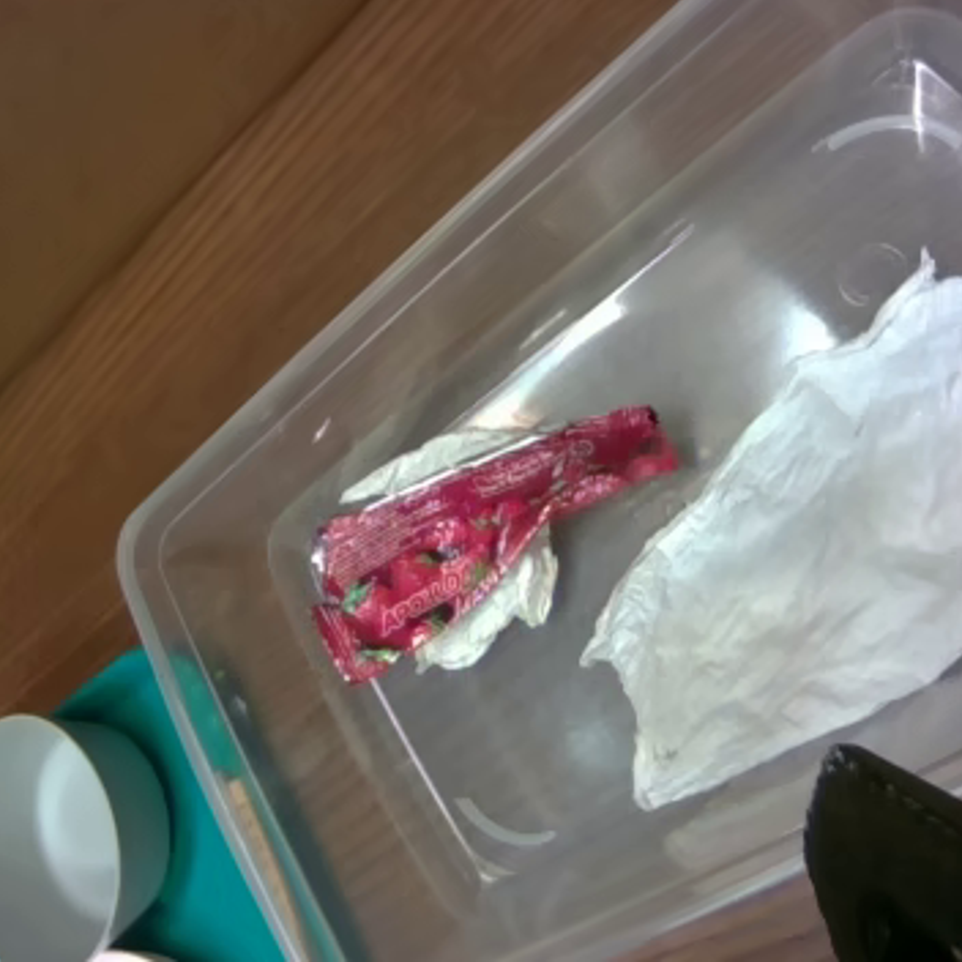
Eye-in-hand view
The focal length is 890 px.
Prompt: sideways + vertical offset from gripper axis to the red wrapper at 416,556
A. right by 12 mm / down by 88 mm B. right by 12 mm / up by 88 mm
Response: A

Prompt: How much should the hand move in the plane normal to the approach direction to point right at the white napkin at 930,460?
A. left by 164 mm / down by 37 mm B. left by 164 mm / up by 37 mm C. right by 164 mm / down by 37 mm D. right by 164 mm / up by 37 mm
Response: C

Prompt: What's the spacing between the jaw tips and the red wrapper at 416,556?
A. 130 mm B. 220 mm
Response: B

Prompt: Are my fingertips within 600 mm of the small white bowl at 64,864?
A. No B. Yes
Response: B

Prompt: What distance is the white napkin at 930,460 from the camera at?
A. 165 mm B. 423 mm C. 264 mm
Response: C

